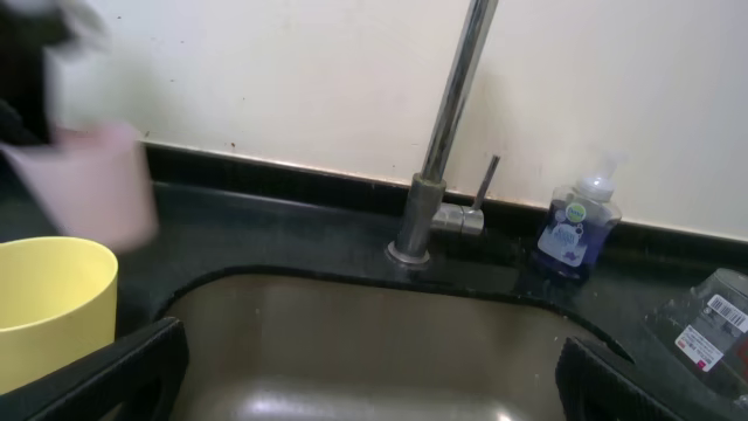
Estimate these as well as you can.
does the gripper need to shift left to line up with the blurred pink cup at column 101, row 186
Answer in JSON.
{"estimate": true}
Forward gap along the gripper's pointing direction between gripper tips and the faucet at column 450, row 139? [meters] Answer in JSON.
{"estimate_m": 0.288}
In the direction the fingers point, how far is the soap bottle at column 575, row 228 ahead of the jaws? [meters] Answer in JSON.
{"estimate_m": 0.305}
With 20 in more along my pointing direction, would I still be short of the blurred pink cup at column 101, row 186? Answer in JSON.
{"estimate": false}
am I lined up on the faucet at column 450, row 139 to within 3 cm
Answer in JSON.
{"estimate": false}
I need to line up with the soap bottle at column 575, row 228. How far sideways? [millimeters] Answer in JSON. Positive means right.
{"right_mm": 225}
